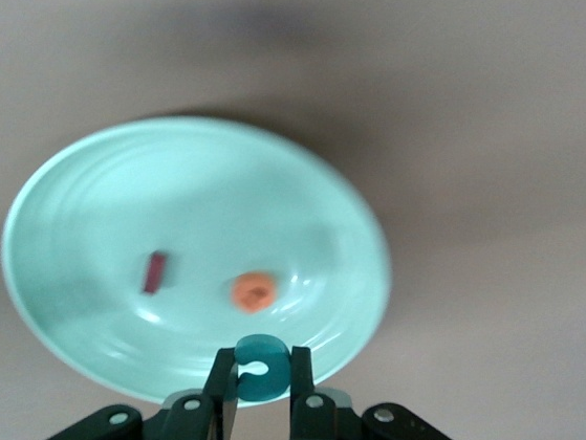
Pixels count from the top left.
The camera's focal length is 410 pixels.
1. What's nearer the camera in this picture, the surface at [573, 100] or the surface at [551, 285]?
surface at [573, 100]
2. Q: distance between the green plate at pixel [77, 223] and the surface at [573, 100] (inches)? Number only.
9.9
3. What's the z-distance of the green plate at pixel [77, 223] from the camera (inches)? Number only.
8.2
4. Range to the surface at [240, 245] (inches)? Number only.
8.8
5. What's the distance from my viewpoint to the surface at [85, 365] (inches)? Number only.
9.5
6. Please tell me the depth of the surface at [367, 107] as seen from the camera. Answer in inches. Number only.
7.5
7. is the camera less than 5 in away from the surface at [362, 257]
no
